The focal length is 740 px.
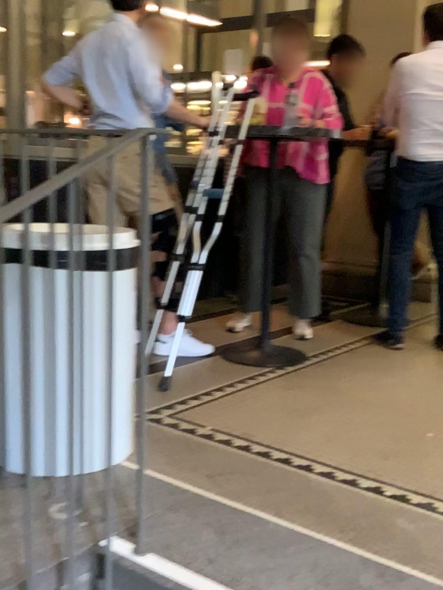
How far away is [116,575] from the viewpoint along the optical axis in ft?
5.71

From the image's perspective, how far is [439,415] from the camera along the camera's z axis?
113 inches

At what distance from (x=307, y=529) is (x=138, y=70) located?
2271 mm

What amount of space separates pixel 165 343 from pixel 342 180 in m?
2.11

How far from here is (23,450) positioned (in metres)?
2.15

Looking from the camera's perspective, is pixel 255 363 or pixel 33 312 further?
pixel 255 363

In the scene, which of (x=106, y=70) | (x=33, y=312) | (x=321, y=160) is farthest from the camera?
(x=321, y=160)

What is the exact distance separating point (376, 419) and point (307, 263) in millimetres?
1489

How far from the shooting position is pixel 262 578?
5.54 feet

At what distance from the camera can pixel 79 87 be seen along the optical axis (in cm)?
356

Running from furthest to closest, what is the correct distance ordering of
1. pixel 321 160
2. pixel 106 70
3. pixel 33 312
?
pixel 321 160 → pixel 106 70 → pixel 33 312

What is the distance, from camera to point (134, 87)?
338cm

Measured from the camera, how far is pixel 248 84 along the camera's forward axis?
4222 millimetres

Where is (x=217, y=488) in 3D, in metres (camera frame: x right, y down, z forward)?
(-0.01, 0.57, 2.16)

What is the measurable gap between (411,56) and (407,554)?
9.17 feet

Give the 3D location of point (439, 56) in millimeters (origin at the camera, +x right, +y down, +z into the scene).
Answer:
(1108, -1216, 3787)

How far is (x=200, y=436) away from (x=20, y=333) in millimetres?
771

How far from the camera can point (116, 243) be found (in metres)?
2.20

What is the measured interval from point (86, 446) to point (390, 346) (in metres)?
2.18

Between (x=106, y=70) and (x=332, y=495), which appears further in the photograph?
(x=106, y=70)

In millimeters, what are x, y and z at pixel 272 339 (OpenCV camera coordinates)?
(277, 243, 3992)

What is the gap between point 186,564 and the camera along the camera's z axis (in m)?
1.74
